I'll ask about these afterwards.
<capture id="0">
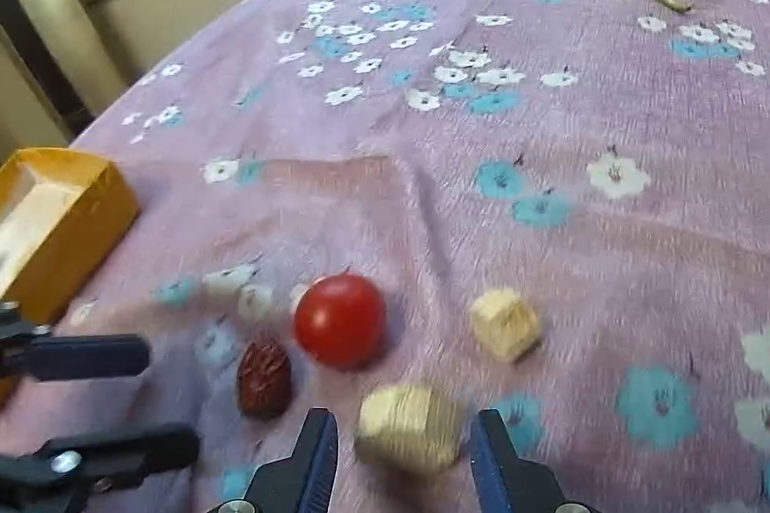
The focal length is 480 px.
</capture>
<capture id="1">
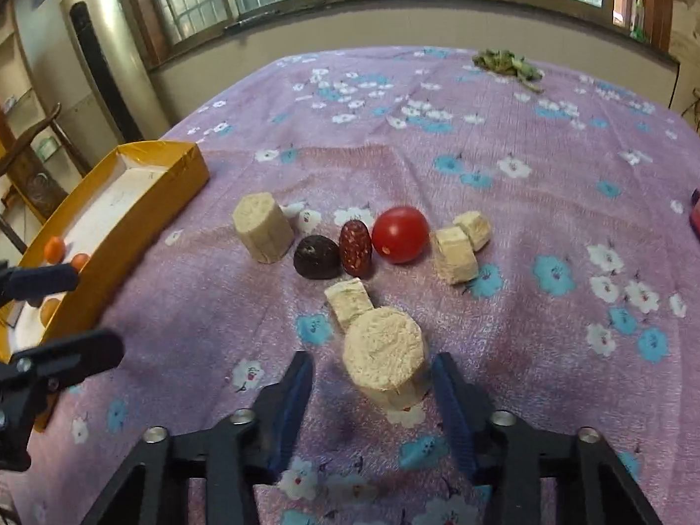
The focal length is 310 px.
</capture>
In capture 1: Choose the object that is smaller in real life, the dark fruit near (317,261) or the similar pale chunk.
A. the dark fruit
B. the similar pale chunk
A.
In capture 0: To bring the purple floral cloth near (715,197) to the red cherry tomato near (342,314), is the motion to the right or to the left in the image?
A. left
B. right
A.
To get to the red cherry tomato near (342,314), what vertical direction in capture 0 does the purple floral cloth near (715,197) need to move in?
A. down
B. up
A.
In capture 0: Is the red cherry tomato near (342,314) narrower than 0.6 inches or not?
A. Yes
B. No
B.
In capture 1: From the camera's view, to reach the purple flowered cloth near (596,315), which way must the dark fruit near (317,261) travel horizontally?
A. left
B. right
B.
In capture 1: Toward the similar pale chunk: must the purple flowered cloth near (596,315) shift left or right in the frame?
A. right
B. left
B.
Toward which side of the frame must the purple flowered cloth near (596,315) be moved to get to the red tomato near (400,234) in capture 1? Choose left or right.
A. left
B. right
A.
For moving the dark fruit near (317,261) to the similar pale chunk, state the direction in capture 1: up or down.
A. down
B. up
A.
